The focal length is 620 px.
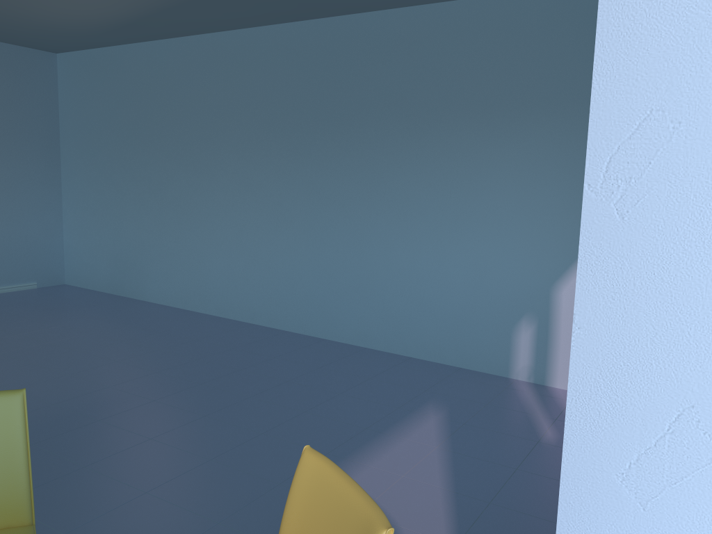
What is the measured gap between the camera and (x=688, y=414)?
60 centimetres

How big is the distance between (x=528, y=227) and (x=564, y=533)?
3.42 meters

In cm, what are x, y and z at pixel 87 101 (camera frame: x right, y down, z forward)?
(-277, -170, 636)

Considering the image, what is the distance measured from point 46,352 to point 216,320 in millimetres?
1443

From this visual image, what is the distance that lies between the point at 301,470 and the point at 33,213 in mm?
6322

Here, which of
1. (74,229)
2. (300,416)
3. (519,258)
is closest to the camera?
(300,416)

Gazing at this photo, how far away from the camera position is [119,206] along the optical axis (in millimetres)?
6232

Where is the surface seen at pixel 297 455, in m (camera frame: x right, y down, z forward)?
(-0.27, 0.86, 2.81)

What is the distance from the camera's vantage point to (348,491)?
3.67 feet

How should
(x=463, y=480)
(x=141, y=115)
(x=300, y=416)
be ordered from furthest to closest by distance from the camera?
1. (x=141, y=115)
2. (x=300, y=416)
3. (x=463, y=480)

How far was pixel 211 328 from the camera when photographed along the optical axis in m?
5.11

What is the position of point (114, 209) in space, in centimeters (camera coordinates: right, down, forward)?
(-246, -58, 628)

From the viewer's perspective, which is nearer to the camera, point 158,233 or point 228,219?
point 228,219

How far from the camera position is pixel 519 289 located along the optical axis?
3.96 m

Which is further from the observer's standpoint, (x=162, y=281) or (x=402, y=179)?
(x=162, y=281)

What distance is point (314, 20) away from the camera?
4862 millimetres

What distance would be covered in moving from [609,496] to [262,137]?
4.76 metres

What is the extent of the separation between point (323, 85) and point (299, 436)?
113 inches

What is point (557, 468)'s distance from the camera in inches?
109

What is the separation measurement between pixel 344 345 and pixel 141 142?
2.94 m

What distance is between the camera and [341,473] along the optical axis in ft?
3.85

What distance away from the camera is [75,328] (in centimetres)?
498

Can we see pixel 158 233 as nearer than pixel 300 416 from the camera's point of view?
No
